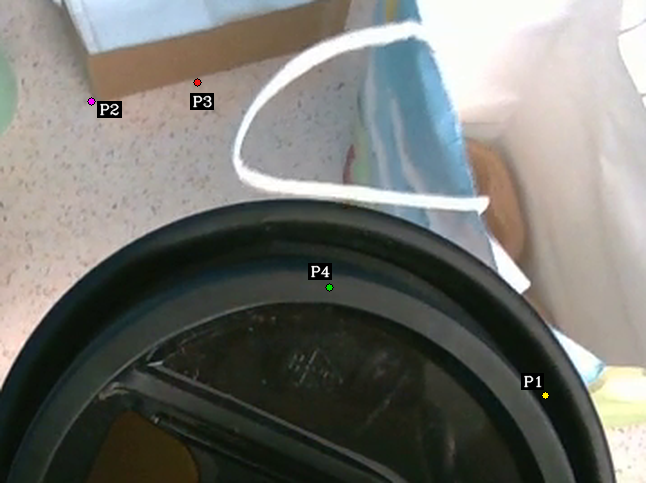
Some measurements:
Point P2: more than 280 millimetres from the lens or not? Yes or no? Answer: Yes
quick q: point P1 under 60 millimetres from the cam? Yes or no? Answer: No
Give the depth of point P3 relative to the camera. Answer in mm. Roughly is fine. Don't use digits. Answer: Five hundred fifty-five millimetres
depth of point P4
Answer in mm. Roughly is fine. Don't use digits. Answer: Eighty-one millimetres
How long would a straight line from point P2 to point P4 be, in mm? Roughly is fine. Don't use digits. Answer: Four hundred ninety-nine millimetres
